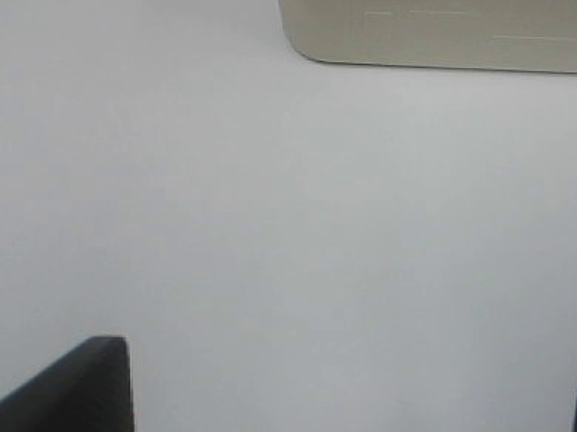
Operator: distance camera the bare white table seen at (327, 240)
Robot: 12.9 in from the camera.
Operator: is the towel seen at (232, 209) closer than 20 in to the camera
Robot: I don't see any towel in this image.
